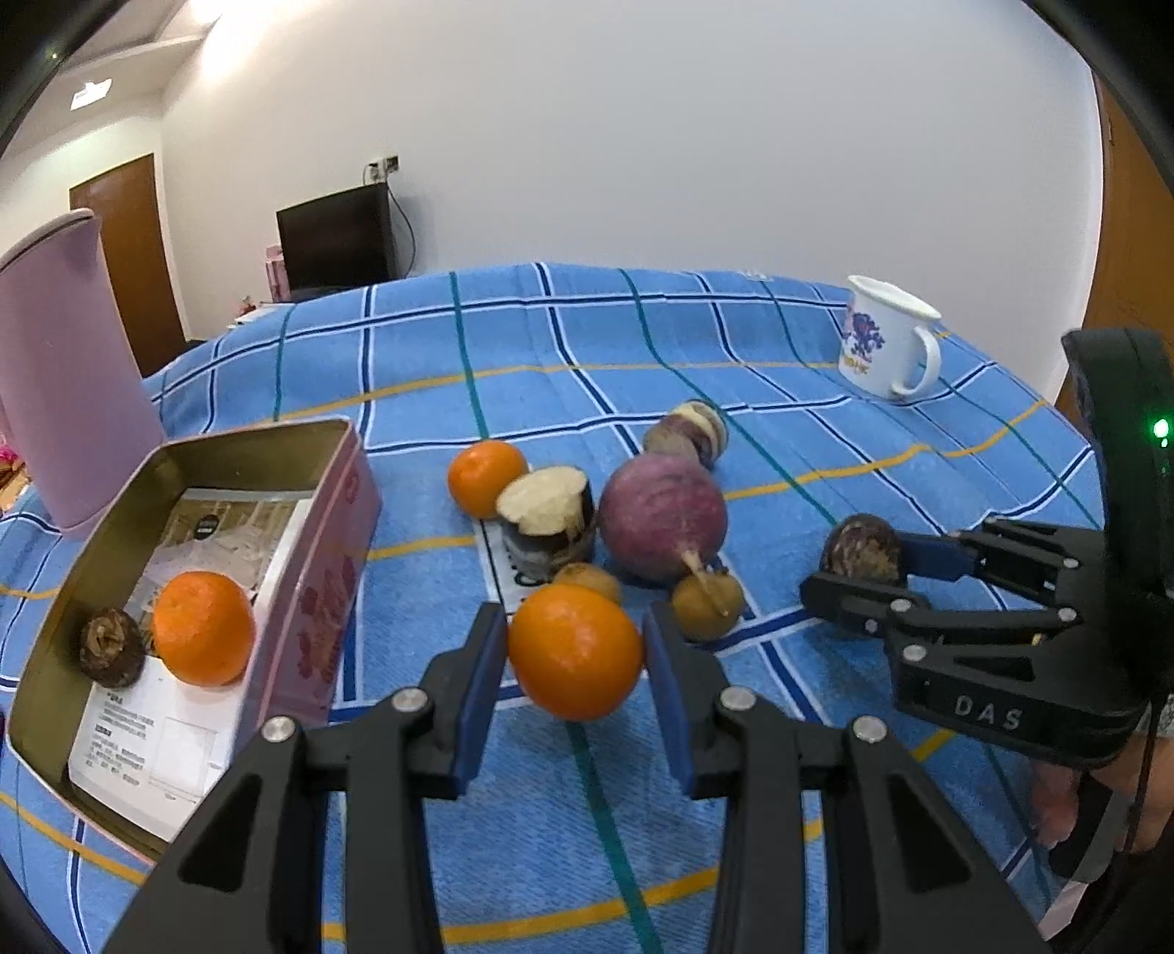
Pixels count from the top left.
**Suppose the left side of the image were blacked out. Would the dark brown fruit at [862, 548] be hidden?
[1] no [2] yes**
1

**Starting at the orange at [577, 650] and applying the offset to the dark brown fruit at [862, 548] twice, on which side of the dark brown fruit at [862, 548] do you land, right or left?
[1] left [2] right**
2

